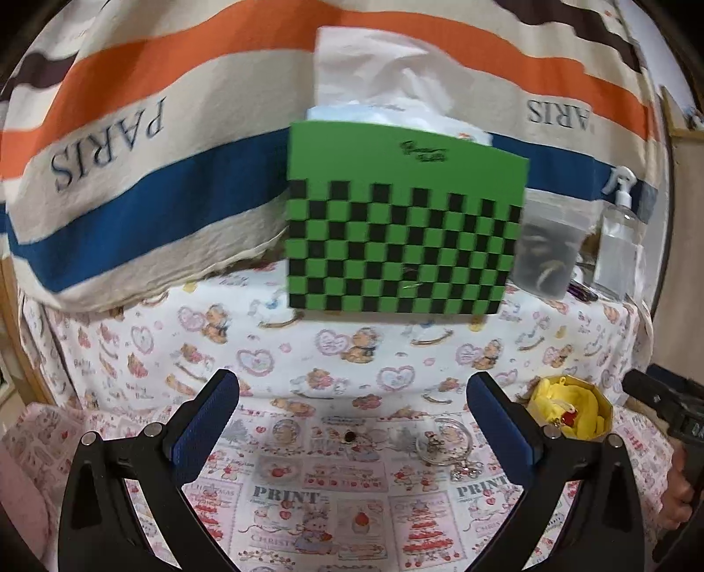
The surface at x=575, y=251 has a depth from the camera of 9 inches.
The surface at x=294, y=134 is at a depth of 6 inches.
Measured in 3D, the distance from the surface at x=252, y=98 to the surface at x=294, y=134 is 3 inches.
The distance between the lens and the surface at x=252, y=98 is 6 inches.
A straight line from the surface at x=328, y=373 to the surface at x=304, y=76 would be 11 inches long.
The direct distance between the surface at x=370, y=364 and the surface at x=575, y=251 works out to 10 inches.
